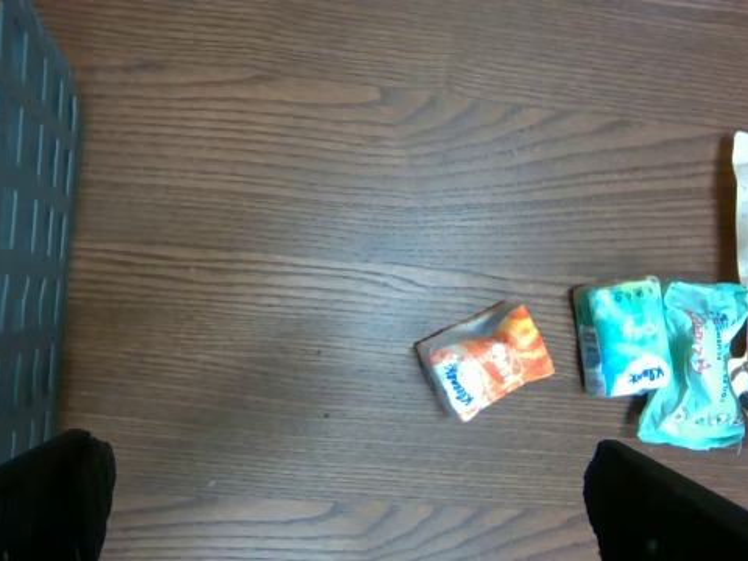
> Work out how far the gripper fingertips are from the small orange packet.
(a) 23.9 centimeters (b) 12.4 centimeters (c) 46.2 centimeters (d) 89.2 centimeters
(a) 23.9 centimeters
